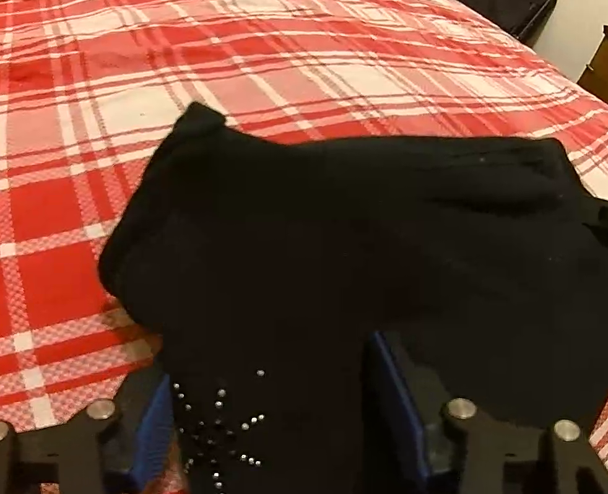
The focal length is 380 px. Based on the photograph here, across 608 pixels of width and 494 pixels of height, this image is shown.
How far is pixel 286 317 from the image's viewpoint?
0.121 m

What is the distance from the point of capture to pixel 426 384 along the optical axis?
0.279 feet

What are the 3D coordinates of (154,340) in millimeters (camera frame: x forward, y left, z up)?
(121, 51, -32)

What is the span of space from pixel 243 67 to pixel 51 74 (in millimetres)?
135

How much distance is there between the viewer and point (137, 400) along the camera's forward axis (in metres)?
0.079

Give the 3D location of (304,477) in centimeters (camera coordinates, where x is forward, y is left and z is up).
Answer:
(9.8, -0.1, -6.8)

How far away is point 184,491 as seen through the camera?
9.5 centimetres

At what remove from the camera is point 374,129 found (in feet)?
0.743

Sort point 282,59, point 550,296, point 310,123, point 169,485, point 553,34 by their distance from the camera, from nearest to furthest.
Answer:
point 169,485
point 550,296
point 310,123
point 282,59
point 553,34

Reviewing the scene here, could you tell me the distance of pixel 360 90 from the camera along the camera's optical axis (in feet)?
0.831

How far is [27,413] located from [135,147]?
13.4 centimetres

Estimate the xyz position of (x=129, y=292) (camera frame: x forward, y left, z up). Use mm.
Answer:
(115, 57, -15)

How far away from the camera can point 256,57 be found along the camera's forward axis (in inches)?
10.02

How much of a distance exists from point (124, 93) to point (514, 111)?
1.125ft

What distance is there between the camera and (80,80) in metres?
0.195

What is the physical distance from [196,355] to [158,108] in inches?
5.93

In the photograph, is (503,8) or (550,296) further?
(503,8)

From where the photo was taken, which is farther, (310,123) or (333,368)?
(310,123)

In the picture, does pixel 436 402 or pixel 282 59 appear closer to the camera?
pixel 436 402

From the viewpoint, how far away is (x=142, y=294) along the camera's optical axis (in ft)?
0.377

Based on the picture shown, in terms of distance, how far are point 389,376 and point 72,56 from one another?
0.911ft

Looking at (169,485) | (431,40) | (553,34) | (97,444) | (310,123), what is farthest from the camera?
(553,34)

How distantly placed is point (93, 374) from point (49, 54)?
9.34 inches
